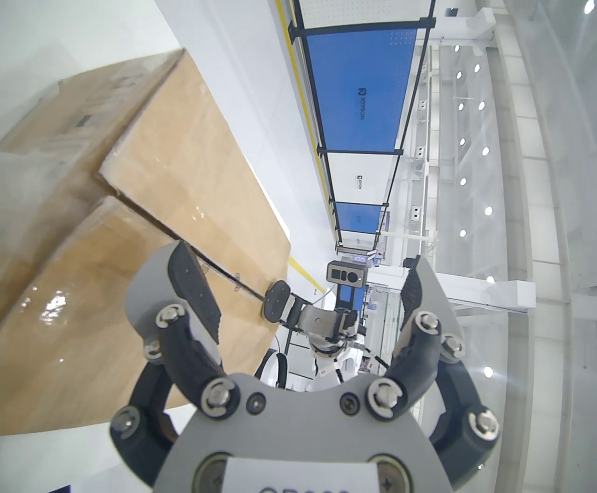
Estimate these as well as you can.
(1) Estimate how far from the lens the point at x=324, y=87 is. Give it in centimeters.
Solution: approx. 230 cm
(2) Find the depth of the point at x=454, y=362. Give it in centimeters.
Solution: approx. 7 cm
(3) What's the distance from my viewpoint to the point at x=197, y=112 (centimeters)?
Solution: approx. 16 cm
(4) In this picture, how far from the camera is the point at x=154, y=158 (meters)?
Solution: approx. 0.13 m
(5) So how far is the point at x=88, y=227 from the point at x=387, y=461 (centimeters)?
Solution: approx. 15 cm
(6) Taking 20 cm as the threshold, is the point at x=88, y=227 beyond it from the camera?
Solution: no
